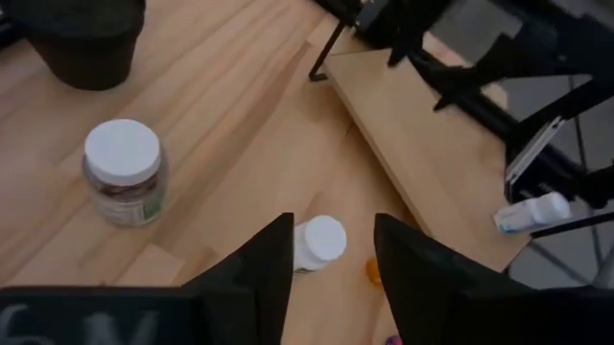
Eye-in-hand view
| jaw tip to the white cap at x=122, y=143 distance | 20 centimetres |
